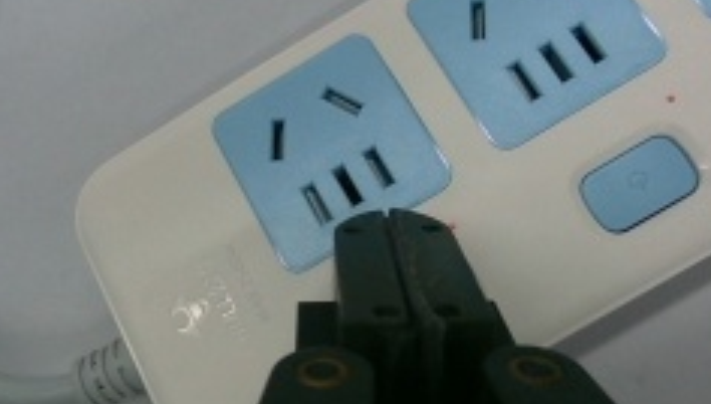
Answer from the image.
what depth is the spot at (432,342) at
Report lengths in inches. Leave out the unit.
2.9
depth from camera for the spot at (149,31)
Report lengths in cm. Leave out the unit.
16.4
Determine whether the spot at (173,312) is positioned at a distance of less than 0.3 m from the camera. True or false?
True.
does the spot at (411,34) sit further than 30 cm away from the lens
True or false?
False.
